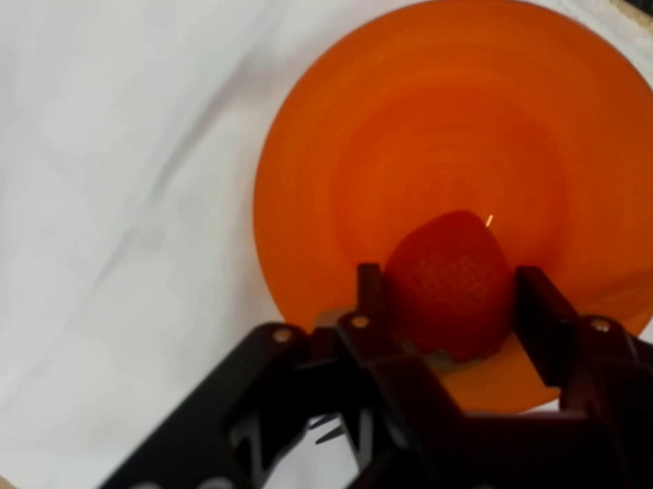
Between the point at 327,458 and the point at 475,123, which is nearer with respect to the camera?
the point at 475,123

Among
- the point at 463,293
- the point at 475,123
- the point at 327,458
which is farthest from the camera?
the point at 327,458

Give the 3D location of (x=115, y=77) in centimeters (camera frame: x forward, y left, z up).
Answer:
(20.7, 8.4, 6.7)

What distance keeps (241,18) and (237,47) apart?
11mm

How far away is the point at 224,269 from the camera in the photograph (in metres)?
0.206

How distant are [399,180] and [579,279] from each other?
2.72 inches

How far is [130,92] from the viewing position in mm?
206

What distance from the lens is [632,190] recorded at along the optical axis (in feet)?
0.503

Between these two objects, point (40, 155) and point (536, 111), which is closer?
point (536, 111)

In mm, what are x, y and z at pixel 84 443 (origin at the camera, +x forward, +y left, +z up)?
(231, 107, -89)

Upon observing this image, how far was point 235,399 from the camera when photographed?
0.095m

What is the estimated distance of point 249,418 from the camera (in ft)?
0.302

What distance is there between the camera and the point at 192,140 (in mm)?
203

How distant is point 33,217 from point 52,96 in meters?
0.052

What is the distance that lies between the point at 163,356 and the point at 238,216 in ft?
0.229

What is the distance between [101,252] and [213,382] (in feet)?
0.458

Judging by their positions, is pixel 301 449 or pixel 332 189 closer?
pixel 332 189

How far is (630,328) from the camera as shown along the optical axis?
0.507 feet

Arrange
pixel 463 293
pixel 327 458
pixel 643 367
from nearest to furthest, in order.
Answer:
1. pixel 643 367
2. pixel 463 293
3. pixel 327 458

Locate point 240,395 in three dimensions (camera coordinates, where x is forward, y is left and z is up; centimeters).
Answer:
(9.6, 1.6, -2.9)

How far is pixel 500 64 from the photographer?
0.157 m

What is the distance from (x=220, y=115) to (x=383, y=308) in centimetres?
11.0

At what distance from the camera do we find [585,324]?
0.121 m
